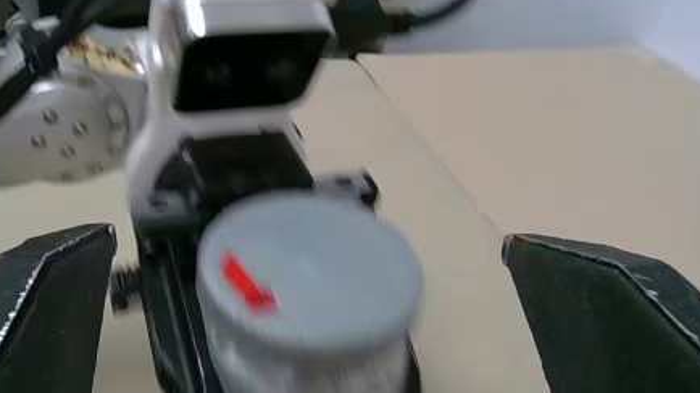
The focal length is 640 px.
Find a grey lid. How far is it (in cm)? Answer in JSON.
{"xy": [341, 274], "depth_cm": 12.9}
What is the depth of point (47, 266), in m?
0.08
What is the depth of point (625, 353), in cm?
7.5
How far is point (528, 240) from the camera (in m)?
0.10
